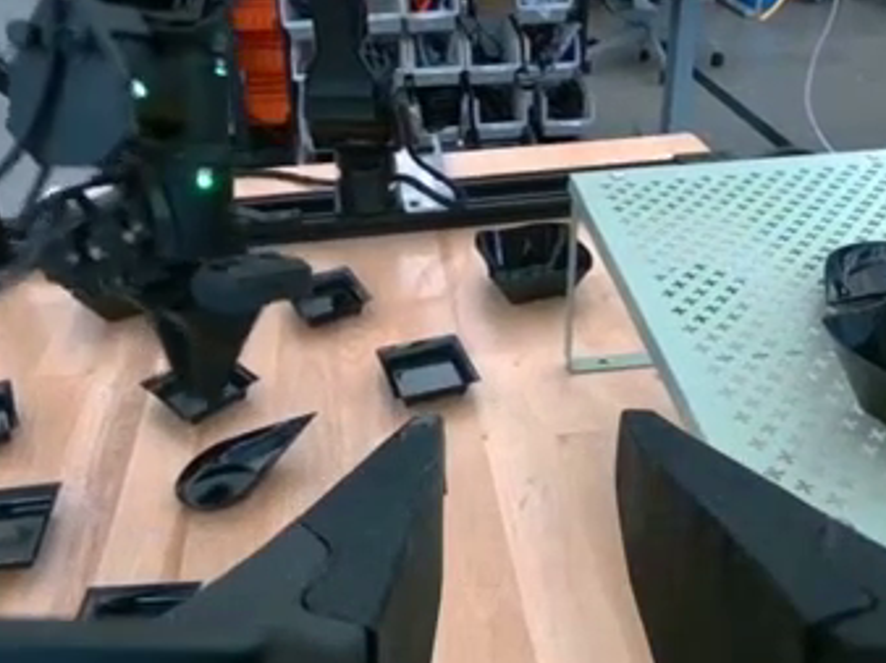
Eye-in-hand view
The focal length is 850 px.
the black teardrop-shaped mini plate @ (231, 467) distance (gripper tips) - 44.9 cm
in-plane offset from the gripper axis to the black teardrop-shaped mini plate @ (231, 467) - left by 14.1 cm / down by 22.7 cm
